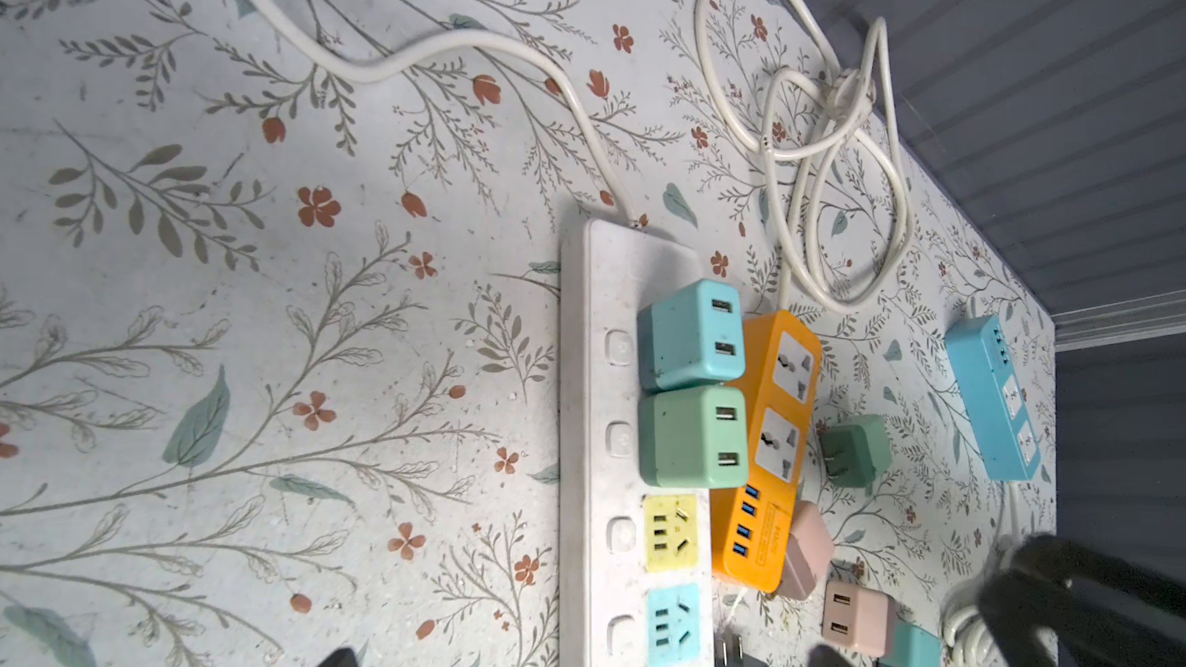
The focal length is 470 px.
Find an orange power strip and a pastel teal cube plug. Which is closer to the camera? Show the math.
Orange power strip: pixel (784, 350), depth ~ 29.5 cm
Pastel teal cube plug: pixel (695, 420), depth ~ 19.7 cm
Depths: 19.7 < 29.5
Closer: pastel teal cube plug
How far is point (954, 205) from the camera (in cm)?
52.0
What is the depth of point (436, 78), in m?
0.227
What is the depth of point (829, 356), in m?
0.372
